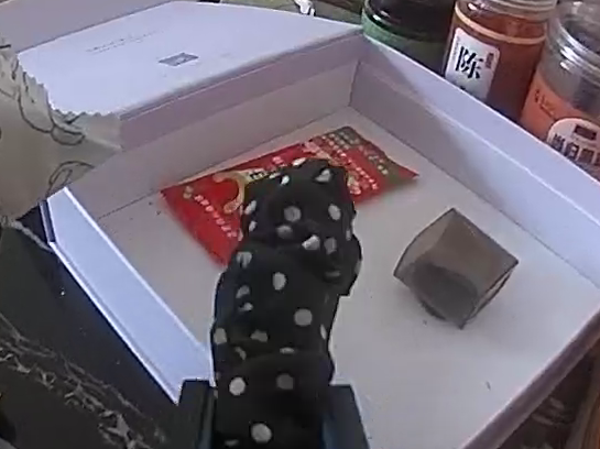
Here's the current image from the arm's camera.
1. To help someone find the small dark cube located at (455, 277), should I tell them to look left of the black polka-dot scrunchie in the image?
no
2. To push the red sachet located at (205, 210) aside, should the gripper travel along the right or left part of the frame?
left
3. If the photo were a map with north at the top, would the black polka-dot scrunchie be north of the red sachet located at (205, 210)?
no
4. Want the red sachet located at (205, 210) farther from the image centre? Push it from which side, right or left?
right
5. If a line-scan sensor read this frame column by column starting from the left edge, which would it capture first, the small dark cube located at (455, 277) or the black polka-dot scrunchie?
the black polka-dot scrunchie
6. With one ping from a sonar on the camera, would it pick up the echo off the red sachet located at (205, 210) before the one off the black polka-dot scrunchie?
no
